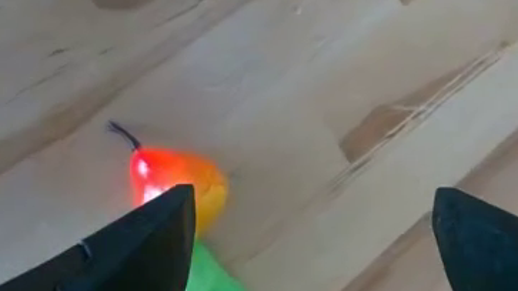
Straight-line range from the fingertips to the orange-red toy pear: 6.6 cm.
